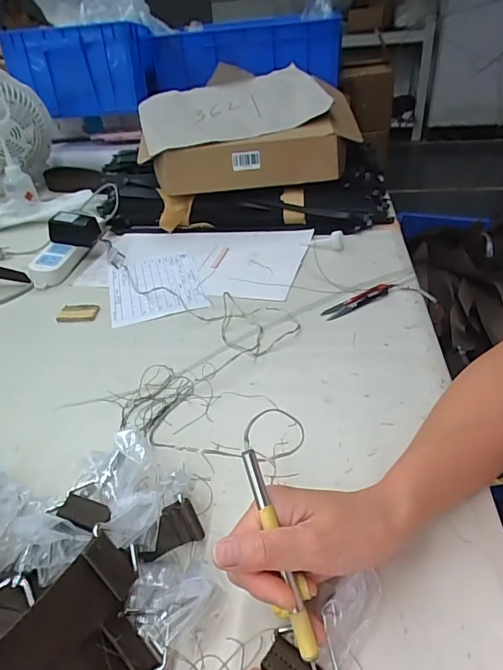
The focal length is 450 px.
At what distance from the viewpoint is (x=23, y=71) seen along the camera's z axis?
122.2 cm

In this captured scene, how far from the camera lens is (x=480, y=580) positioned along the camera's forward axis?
30.7 cm

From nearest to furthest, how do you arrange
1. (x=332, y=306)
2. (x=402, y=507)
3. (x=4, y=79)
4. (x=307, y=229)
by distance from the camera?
(x=402, y=507) → (x=332, y=306) → (x=307, y=229) → (x=4, y=79)

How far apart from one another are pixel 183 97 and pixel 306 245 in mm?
470

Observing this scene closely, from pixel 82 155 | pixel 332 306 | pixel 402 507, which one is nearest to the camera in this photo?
pixel 402 507

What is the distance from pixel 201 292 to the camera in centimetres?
68.9

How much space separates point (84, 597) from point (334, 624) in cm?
15.7

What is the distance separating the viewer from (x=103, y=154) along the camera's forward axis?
1179 millimetres

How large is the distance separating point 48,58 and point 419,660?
1.420 metres

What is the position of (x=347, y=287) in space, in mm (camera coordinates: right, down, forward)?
(143, -70, 667)

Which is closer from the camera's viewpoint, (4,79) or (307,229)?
(307,229)

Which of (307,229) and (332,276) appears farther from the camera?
(307,229)

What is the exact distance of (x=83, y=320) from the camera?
2.122 feet

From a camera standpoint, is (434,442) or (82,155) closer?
(434,442)

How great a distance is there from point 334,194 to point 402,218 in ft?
2.372

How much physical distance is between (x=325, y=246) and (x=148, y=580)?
2.007 ft

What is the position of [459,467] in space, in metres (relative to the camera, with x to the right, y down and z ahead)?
(0.159, 0.101, 0.343)

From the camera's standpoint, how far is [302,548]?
262 millimetres

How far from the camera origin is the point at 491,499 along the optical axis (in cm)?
35.3

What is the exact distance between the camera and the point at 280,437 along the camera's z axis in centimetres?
43.2

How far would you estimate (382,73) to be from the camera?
1873 millimetres

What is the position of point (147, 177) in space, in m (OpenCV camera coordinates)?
(-0.222, -0.336, 0.963)

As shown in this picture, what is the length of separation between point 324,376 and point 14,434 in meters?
0.335
